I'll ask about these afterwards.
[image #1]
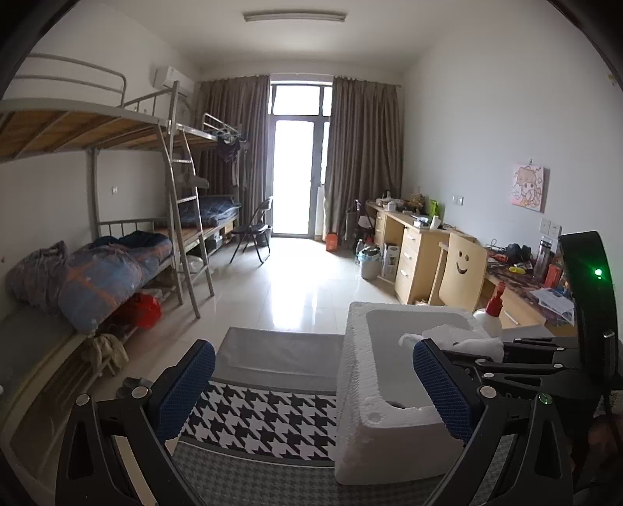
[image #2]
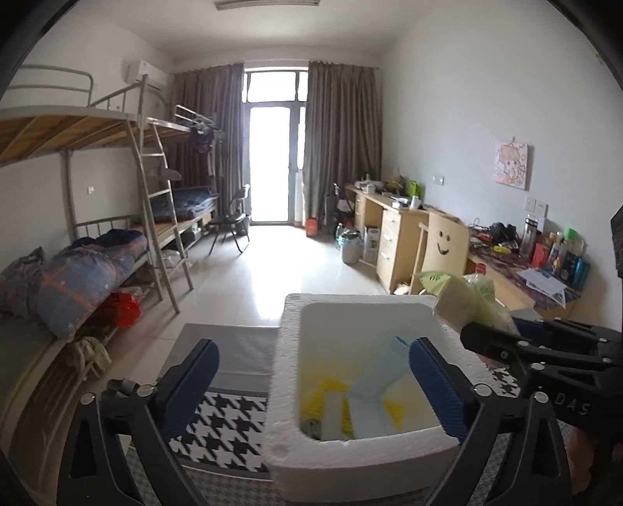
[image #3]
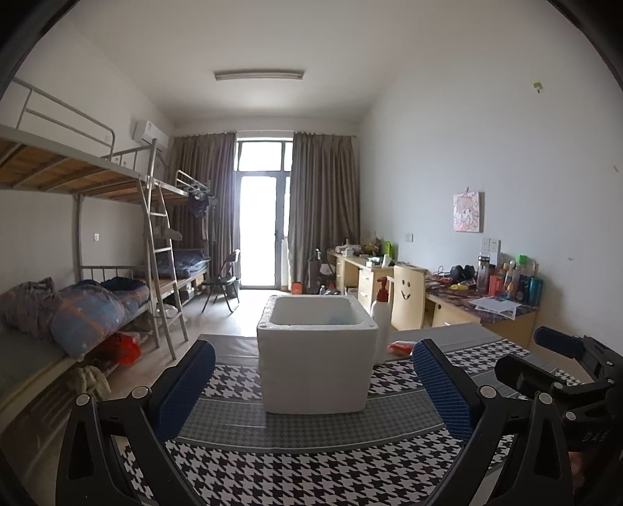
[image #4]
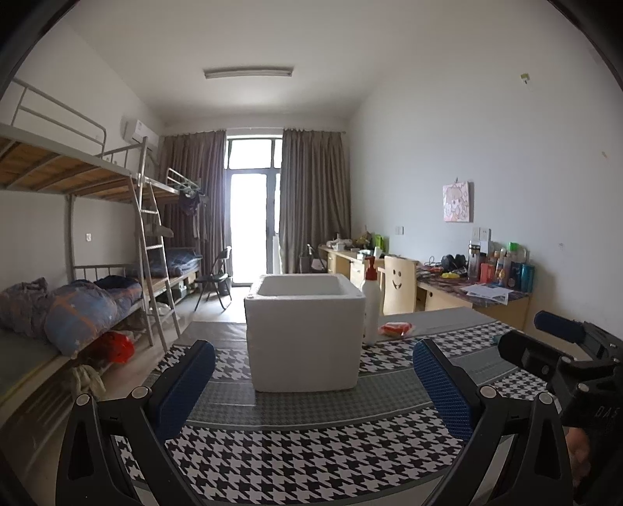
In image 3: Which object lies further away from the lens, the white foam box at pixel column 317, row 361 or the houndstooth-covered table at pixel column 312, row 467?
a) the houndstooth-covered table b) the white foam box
b) the white foam box
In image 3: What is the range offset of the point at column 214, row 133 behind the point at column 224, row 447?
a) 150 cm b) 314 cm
b) 314 cm
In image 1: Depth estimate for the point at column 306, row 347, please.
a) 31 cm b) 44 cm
b) 44 cm
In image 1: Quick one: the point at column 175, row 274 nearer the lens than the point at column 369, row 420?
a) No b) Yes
a) No
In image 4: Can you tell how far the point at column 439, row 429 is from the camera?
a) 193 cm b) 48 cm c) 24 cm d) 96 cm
c) 24 cm
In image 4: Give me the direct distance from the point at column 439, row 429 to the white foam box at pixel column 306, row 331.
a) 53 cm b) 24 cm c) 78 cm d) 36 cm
b) 24 cm
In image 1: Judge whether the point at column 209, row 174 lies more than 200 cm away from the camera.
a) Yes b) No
a) Yes
